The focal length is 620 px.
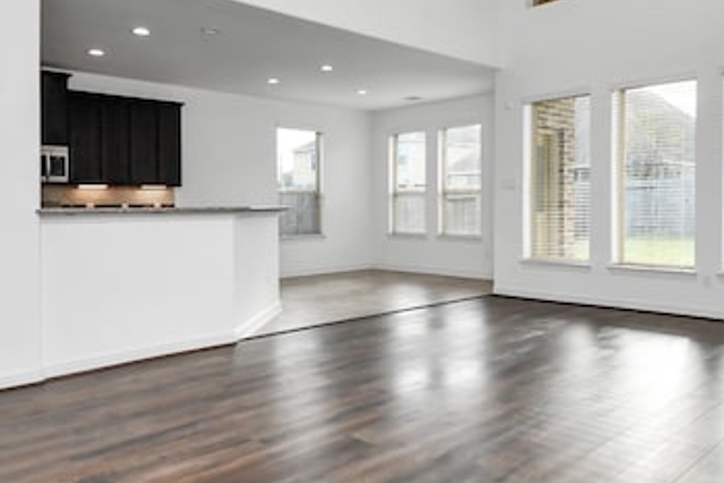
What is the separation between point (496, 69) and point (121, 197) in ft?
16.3

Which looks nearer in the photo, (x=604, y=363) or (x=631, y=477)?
(x=631, y=477)

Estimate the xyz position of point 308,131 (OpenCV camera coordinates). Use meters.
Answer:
(-0.82, -1.79, 10.10)

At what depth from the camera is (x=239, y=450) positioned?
2918mm

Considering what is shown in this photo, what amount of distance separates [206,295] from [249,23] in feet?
7.71

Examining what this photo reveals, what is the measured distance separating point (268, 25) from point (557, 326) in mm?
3686

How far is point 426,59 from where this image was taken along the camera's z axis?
6651 millimetres

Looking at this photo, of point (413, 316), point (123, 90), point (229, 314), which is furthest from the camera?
point (123, 90)

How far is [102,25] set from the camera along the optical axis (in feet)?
18.8

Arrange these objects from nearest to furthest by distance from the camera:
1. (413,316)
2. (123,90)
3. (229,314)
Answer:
1. (229,314)
2. (413,316)
3. (123,90)

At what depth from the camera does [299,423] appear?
3.23 m

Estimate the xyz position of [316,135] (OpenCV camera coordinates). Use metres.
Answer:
(-0.70, -1.75, 10.23)

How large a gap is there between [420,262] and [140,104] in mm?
4647

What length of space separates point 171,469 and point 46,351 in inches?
77.5

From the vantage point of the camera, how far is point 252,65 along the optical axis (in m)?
7.14

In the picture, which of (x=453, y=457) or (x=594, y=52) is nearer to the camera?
(x=453, y=457)

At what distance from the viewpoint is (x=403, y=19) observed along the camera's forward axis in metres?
6.02

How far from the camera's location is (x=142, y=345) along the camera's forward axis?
4737mm

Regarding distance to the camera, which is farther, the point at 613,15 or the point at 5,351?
the point at 613,15

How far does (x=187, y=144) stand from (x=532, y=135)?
4637 mm

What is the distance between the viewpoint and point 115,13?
5.34 m

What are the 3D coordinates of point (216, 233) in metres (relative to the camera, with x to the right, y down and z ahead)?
(-1.12, -0.08, 5.12)

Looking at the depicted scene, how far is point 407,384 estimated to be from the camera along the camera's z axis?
3.81 meters
